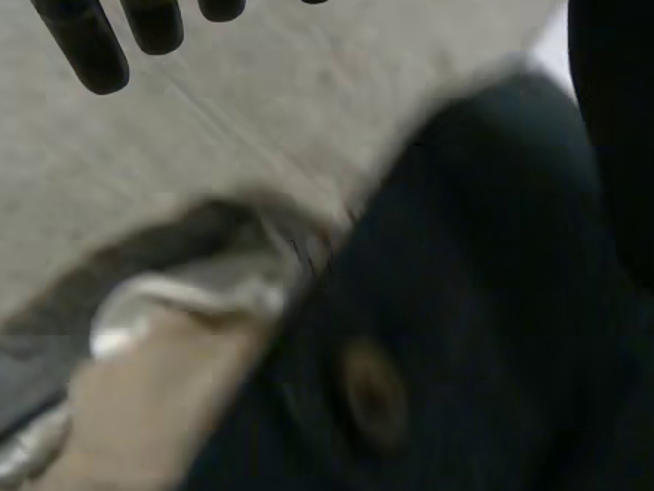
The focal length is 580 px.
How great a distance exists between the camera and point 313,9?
1.825ft

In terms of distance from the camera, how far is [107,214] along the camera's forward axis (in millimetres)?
466

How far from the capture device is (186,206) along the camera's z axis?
19.29 inches

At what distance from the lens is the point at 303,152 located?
0.534 m

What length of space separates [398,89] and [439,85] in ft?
0.166

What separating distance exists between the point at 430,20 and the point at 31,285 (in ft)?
1.504

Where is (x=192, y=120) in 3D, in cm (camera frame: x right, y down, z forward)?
(-11.7, -10.8, 50.0)

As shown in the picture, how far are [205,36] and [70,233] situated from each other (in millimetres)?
208

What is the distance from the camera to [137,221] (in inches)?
18.62

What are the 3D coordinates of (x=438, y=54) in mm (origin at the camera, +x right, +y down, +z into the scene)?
(117, -201, 603)

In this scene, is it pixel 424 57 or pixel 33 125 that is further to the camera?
pixel 424 57

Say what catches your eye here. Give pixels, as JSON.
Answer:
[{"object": "round button", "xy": [372, 395]}]

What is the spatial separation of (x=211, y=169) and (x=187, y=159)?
0.022 meters

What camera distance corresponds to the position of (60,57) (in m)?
0.467

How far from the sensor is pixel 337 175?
0.544 m

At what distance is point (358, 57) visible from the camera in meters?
0.568

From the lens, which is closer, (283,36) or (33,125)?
(33,125)
